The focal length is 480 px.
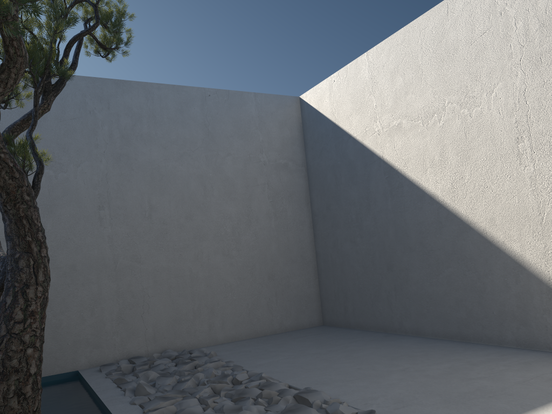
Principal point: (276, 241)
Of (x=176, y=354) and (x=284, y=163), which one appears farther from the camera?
(x=284, y=163)

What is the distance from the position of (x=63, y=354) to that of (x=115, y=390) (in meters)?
1.15

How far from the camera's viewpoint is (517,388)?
254cm

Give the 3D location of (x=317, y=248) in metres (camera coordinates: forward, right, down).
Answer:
(5.63, 0.49, 0.08)

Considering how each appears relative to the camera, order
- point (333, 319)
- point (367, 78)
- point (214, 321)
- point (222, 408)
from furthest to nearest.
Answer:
point (333, 319) → point (214, 321) → point (367, 78) → point (222, 408)

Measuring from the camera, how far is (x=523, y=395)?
242cm

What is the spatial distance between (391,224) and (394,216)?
0.27 feet

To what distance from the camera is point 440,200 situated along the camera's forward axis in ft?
13.1

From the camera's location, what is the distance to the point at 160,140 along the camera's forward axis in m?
4.88

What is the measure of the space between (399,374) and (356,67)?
10.3 ft

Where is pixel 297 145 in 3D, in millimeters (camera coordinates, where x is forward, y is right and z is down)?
(5678, 254, -1141)

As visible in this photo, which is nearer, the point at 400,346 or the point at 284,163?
the point at 400,346

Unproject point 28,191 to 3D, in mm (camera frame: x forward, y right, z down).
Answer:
(1680, -873, -178)

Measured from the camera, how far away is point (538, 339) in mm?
3326

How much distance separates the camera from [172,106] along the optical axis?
497 centimetres

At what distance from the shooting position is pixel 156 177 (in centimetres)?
482

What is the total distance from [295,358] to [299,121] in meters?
3.03

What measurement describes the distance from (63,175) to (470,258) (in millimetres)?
3633

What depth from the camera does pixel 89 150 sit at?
4.54 meters

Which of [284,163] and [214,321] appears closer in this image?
[214,321]

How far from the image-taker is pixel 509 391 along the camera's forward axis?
2.50 metres

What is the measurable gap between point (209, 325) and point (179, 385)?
66.5 inches

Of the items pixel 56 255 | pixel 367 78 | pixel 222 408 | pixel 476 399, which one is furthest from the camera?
pixel 367 78
